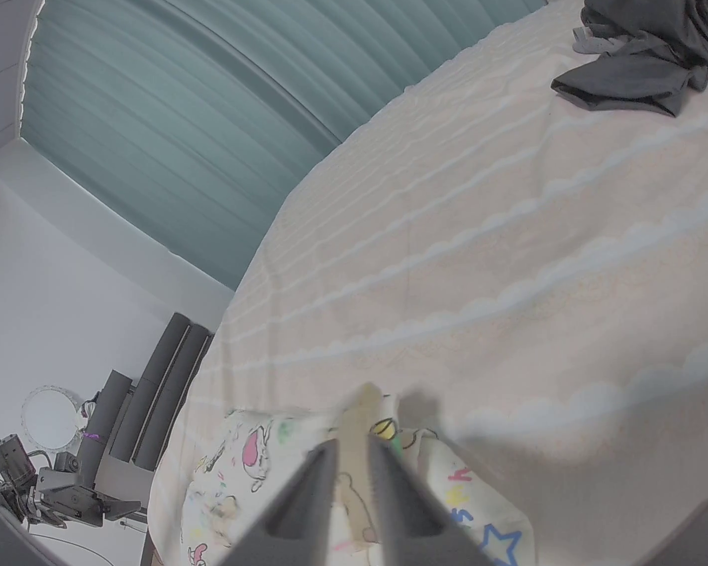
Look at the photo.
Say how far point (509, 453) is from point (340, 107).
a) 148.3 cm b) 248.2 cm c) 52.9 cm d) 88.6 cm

a) 148.3 cm

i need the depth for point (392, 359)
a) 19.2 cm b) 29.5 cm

a) 19.2 cm

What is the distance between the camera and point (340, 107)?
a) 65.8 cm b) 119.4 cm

b) 119.4 cm

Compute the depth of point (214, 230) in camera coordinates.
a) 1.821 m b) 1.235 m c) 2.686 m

a) 1.821 m

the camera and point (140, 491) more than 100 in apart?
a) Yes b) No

b) No

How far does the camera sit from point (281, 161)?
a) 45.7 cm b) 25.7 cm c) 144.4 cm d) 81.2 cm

c) 144.4 cm

